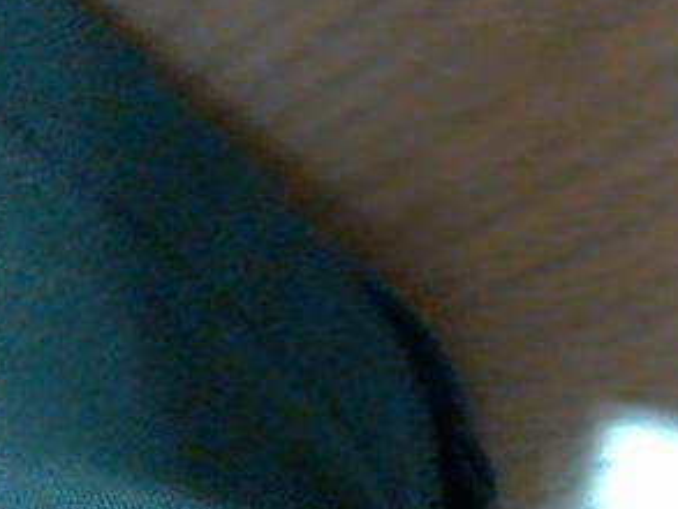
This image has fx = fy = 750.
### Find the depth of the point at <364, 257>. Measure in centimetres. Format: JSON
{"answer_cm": 8.5}

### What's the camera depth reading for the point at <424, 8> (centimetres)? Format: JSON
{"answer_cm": 7.7}

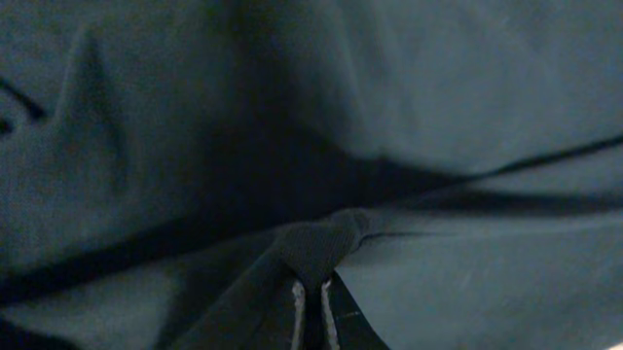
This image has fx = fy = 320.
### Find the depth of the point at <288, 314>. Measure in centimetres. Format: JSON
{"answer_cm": 6.6}

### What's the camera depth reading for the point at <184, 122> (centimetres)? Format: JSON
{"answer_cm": 16.4}

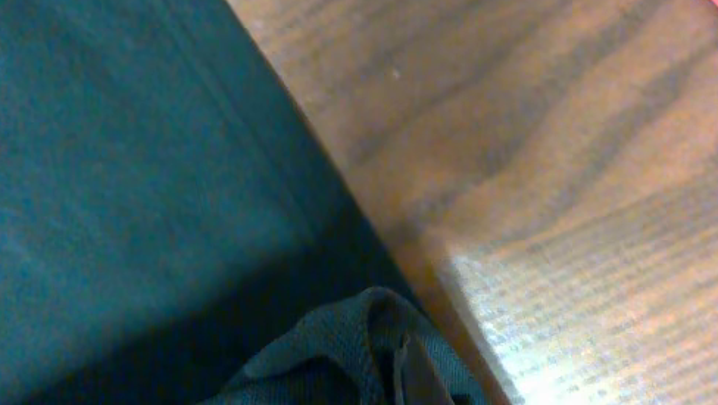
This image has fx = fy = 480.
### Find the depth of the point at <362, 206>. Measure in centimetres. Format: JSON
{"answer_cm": 14.1}

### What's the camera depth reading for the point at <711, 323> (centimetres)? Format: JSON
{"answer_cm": 12.6}

